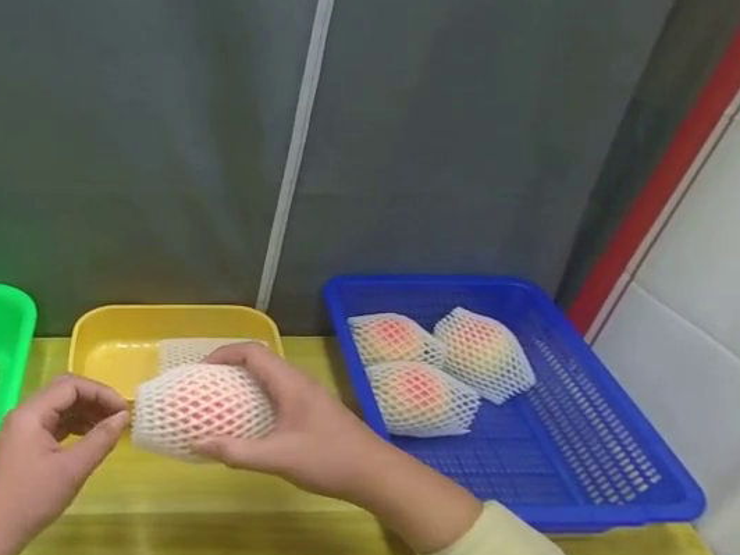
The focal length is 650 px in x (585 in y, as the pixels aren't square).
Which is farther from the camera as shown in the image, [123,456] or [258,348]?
[123,456]

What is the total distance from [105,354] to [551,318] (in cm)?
51.9

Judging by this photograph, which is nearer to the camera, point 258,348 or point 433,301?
point 258,348

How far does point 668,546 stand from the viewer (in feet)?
2.442

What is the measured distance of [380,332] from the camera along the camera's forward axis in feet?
2.601

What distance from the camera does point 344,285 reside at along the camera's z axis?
79.7 cm

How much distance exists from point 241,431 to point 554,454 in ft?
1.372

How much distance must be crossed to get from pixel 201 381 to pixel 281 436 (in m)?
0.071

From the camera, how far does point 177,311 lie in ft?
2.408

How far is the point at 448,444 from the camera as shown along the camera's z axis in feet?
2.526

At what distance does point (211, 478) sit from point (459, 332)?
34.4 cm

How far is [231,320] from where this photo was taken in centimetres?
75.5

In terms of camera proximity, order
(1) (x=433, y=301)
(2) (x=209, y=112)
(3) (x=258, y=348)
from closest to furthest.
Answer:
(3) (x=258, y=348)
(2) (x=209, y=112)
(1) (x=433, y=301)

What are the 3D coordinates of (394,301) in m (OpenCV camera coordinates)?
(0.025, 0.032, 0.814)

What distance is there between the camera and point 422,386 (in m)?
0.730

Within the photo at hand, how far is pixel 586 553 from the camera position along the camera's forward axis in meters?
0.734

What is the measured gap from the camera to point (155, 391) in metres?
0.452

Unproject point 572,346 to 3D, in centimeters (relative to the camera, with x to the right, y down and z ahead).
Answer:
(20.6, 8.3, 80.6)

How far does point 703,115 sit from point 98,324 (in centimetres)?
68.2

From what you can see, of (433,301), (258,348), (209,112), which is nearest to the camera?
(258,348)

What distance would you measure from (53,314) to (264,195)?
1.022ft

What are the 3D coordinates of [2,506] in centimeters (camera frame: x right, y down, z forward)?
(-23.9, 17.3, 38.9)

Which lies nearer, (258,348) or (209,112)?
(258,348)
